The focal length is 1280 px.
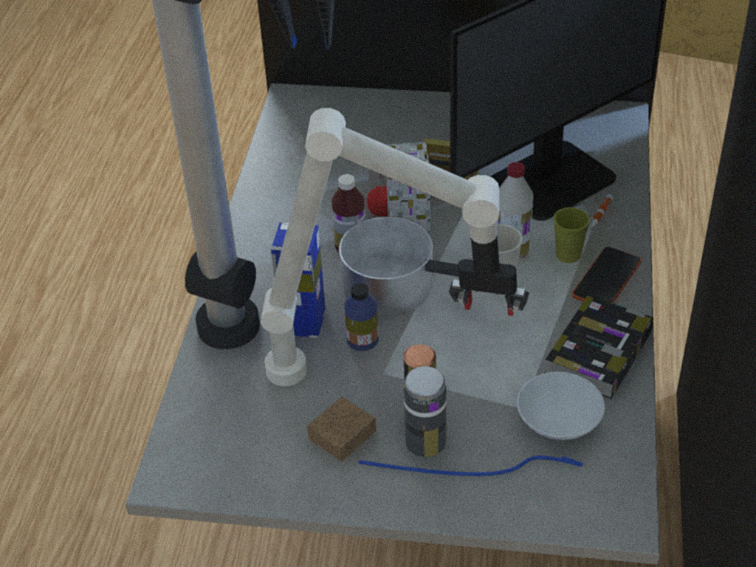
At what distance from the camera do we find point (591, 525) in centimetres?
197.0

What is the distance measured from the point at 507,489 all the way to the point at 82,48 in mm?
3242

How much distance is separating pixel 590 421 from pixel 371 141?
61.3cm

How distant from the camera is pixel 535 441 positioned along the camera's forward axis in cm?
209.5

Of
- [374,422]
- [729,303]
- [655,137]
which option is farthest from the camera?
[655,137]

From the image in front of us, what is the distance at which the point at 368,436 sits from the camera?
210.9cm

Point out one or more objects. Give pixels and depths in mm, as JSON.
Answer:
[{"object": "monitor", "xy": [545, 88], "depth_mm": 2396}, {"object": "jar", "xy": [425, 411], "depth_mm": 1995}]

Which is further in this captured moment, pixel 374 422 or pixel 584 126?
pixel 584 126

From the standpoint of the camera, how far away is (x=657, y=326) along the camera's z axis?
11.774ft

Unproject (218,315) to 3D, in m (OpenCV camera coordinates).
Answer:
(-0.279, 0.056, 2.244)

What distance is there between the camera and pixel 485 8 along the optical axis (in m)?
2.666

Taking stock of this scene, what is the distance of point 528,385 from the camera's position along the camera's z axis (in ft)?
7.021

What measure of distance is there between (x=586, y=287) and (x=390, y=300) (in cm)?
36.6

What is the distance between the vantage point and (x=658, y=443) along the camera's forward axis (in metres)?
3.284

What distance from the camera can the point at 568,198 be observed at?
2.526m

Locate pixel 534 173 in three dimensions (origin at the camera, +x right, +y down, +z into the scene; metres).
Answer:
(0.316, -0.222, 2.570)

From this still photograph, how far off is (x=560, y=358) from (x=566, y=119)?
1.796 feet

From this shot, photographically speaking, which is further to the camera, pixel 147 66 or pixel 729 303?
pixel 147 66
